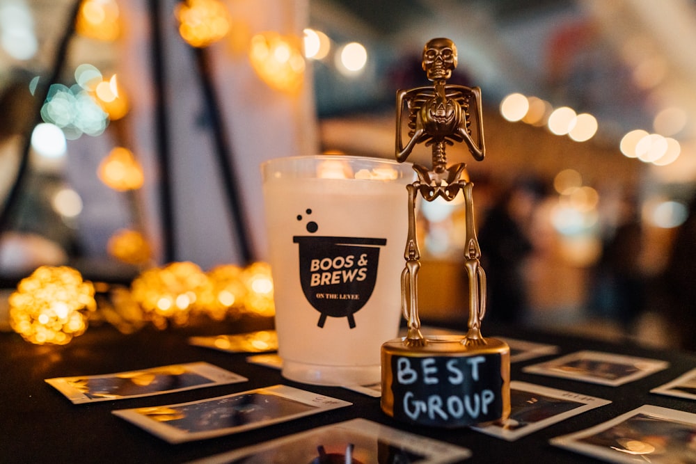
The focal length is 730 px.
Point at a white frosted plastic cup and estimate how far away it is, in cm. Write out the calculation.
Pixel: (336, 261)
Edge pixels: (334, 385), (338, 157)
Apparent size = √((338 − 334)² + (385 − 157)²) = 228 px
Actual size ≈ 11.9 cm
Distance = focal length × actual size ÷ apparent size = 730 × 11.9 ÷ 228 = 38.1 cm
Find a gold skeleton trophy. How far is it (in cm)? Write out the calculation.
Pixel: (443, 358)
Edge pixels: (437, 38), (445, 425)
Apparent size = √((445 − 437)² + (425 − 38)²) = 387 px
Actual size ≈ 18.1 cm
Distance = focal length × actual size ÷ apparent size = 730 × 18.1 ÷ 387 = 34.1 cm
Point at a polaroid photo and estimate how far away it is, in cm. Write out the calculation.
Pixel: (228, 414)
Edge pixels: (111, 412), (347, 401)
Apparent size = √((347 − 111)² + (412 − 401)²) = 236 px
Actual size ≈ 10.6 cm
Distance = focal length × actual size ÷ apparent size = 730 × 10.6 ÷ 236 = 32.8 cm
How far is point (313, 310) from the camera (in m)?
0.382
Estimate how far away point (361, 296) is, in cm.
38.1
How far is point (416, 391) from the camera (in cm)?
32.1
